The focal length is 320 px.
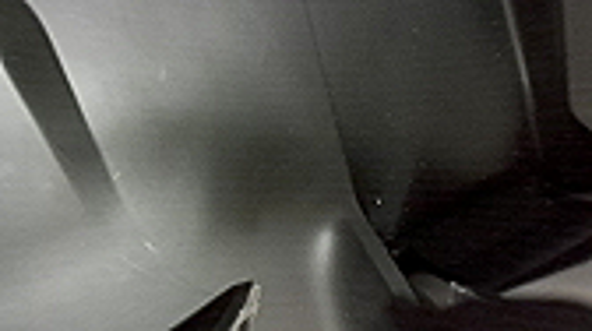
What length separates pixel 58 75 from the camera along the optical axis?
5.54 inches

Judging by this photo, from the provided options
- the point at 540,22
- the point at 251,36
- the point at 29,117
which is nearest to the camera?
the point at 29,117

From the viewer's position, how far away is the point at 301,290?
0.199 meters

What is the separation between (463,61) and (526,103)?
71 mm

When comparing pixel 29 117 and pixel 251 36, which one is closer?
pixel 29 117

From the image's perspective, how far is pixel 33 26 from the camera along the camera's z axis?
135 millimetres

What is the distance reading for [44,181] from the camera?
14.5 centimetres

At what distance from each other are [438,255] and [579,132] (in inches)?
6.15

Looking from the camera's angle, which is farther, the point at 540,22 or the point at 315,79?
the point at 540,22

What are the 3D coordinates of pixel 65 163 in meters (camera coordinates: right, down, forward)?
(-0.106, -0.005, 0.147)

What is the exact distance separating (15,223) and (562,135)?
1.212 feet

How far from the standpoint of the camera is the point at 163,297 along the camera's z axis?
174 millimetres

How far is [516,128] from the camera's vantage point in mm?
265

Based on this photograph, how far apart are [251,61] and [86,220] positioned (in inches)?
4.58

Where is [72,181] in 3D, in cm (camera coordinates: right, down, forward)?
(-10.5, 0.3, 15.0)

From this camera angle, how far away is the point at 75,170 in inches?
5.89

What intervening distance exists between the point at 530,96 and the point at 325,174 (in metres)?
0.201

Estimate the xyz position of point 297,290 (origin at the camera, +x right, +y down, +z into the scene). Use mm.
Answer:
(4, 73, 199)

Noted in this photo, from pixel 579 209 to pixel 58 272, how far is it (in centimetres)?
34.1

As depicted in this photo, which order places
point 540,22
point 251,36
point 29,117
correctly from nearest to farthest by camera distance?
point 29,117 < point 251,36 < point 540,22

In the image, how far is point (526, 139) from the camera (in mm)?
269

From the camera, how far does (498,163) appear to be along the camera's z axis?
0.872 feet

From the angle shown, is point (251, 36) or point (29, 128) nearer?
point (29, 128)
